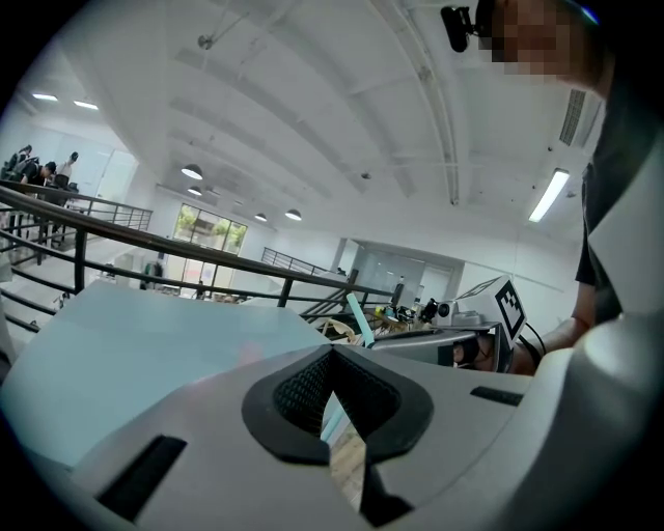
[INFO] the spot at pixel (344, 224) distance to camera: 5.10m
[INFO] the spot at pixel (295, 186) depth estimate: 5.04m
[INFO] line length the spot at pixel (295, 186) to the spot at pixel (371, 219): 2.89m
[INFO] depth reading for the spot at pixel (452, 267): 4.07m
